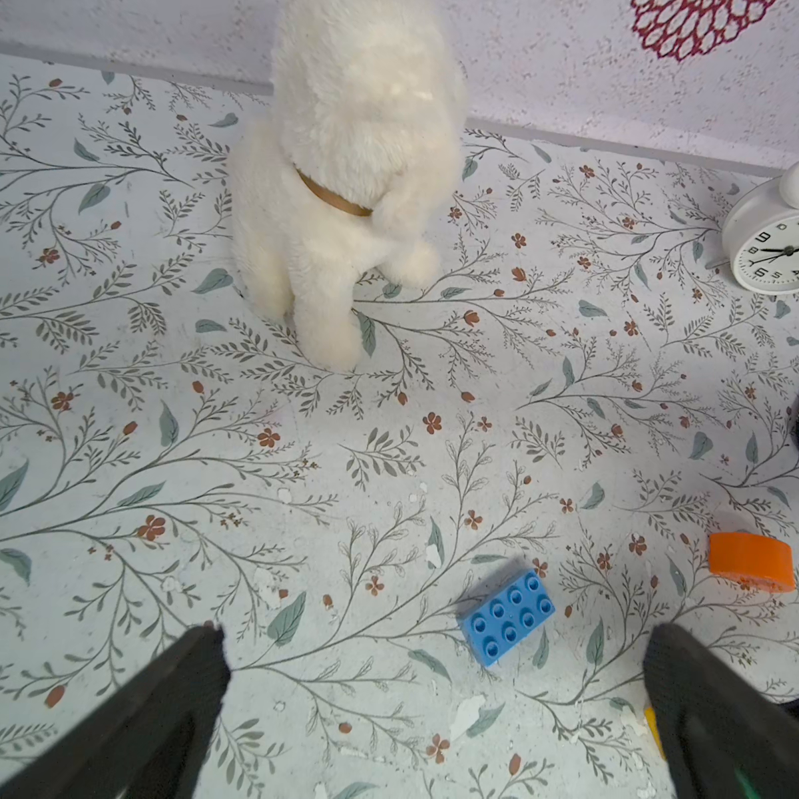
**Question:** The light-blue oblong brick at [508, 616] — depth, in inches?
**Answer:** 12.3

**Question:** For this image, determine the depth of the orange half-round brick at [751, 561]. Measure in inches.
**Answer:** 14.2

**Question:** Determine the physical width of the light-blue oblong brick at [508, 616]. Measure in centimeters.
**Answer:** 3.6

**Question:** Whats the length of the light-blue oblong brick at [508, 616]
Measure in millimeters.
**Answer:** 67

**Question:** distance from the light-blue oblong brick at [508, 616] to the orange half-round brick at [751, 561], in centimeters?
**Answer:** 21.0

